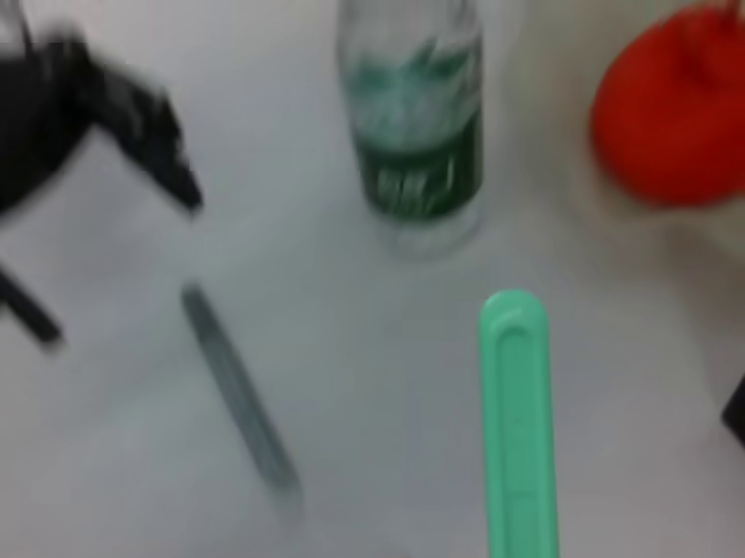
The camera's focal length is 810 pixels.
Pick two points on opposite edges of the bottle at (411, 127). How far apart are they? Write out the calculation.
Real span: about 5.6 cm
Edges: (351, 127), (481, 127)
Span in pixels = 481 - 351 = 130 px
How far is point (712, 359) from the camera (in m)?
0.352
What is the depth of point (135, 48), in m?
0.505
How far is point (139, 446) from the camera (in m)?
0.382
